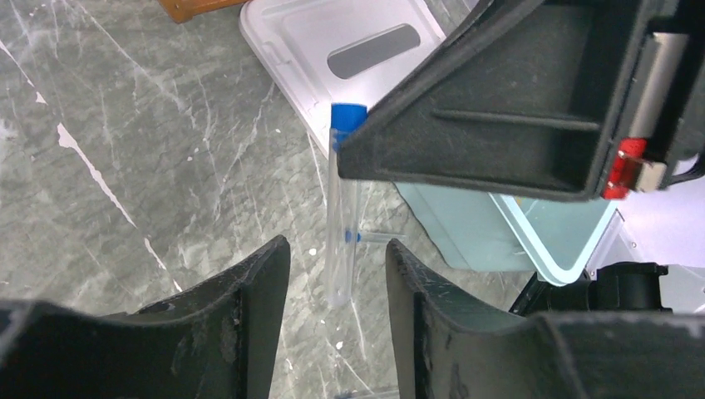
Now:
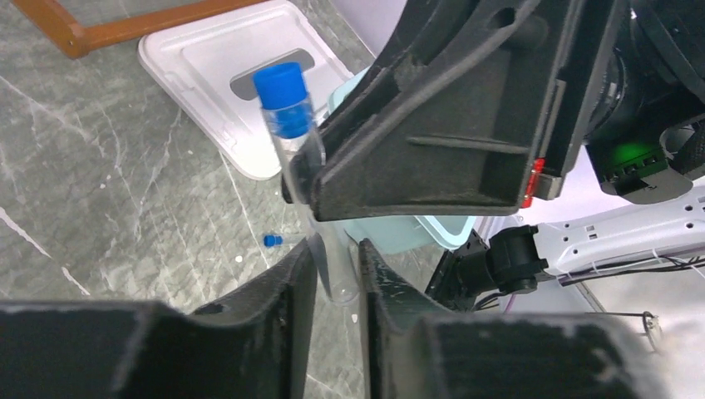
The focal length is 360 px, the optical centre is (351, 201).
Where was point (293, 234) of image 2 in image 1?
[372, 232]
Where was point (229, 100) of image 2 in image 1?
[325, 78]
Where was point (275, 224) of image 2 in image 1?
[355, 219]
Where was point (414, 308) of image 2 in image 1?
on the gripper
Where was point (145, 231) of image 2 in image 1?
[224, 210]
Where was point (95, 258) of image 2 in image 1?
[174, 232]
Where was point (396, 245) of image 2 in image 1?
[484, 263]
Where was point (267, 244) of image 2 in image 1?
[346, 240]
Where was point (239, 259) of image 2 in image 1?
[313, 252]
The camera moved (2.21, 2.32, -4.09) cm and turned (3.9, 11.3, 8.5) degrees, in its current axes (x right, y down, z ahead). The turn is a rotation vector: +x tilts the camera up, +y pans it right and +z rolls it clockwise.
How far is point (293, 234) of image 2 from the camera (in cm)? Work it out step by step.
Match in image 1: (372, 232)
Lens distortion: small
Without the rotation = (372, 232) rotated by (-3.9, -11.3, -8.5) degrees = (307, 259)
Shift in y = 259 - 234 = 25 px
Pixels from centre = 259 - 201 = 58 px
Depth = (focal length * move down - pixels from centre * move ahead) / shift = (360 * 2.32 - 58 * (-4.09)) / 25 = (835.2 - (-237.22)) / 25 = 1072.42 / 25 = 42.9 cm
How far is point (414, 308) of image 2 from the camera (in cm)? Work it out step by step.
Match in image 1: it moves with the camera, so can't triangulate
Depth by eye: about 7.7 cm
